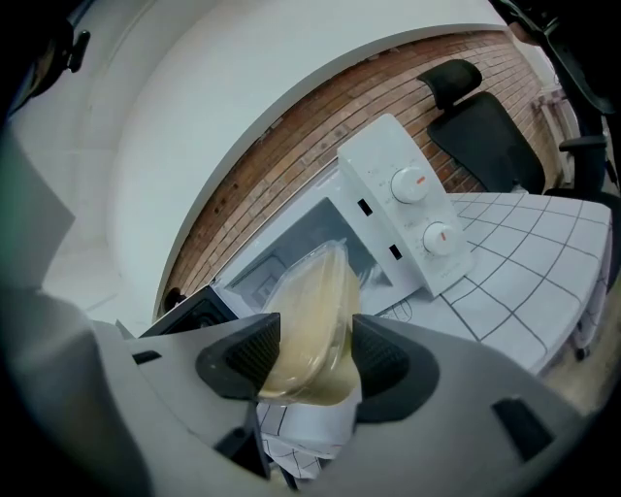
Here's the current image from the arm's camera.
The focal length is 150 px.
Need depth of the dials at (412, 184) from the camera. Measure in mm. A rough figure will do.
approx. 128 mm

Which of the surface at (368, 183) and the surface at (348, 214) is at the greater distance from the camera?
the surface at (348, 214)

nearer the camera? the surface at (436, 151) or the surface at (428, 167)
the surface at (428, 167)

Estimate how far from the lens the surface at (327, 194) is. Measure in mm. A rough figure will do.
approx. 192 mm

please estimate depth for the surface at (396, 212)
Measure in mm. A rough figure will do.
approx. 153 mm

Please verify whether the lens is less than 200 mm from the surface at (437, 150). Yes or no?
no

